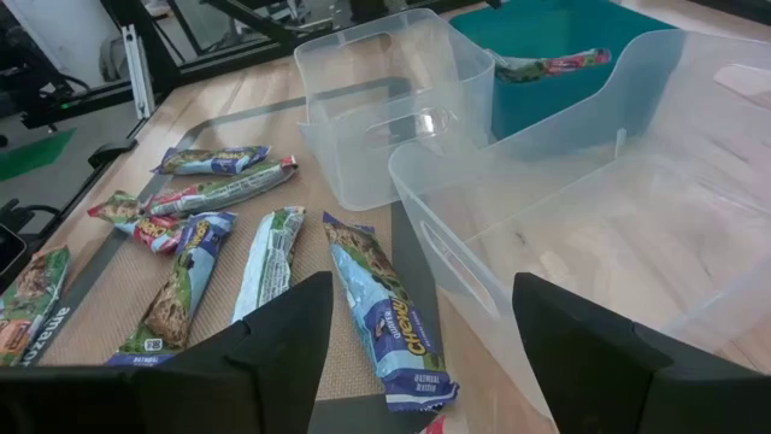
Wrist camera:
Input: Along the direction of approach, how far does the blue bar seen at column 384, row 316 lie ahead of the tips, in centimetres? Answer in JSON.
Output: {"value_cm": 6.7}
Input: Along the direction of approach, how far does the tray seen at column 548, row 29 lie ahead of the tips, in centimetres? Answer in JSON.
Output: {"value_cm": 35.1}
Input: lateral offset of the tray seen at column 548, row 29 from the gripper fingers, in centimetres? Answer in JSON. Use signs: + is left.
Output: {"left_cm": -15.6}
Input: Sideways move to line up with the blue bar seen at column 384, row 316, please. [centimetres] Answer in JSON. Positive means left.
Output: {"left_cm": 1.2}
